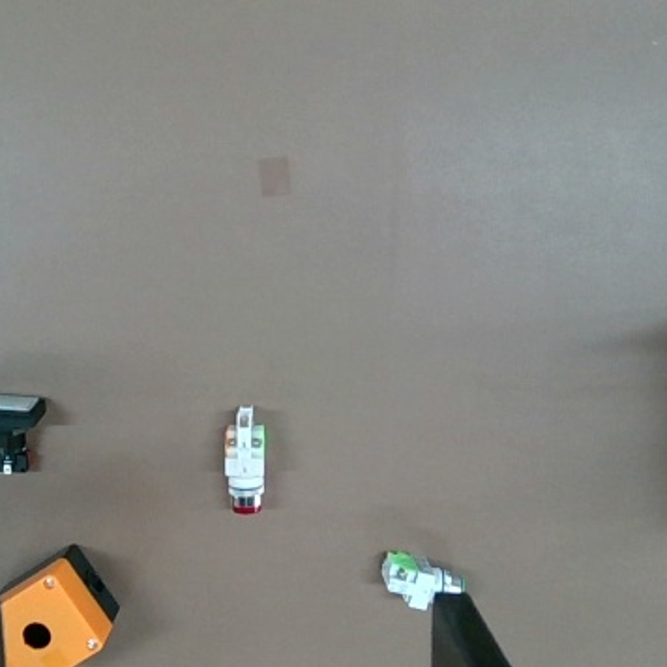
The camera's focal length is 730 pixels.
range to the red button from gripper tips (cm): 39.7
